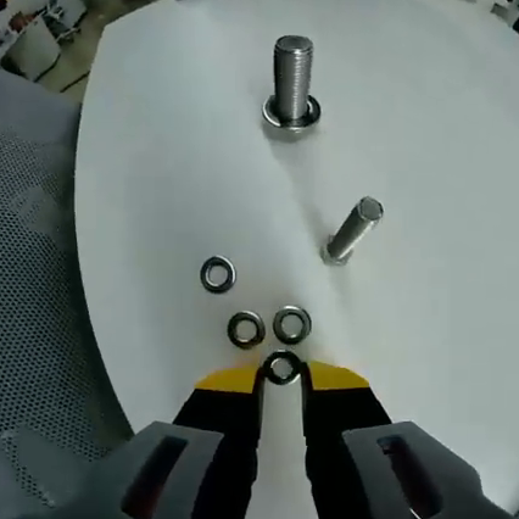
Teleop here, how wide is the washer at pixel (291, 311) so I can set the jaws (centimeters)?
1.9 cm

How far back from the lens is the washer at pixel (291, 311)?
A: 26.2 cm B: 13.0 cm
B

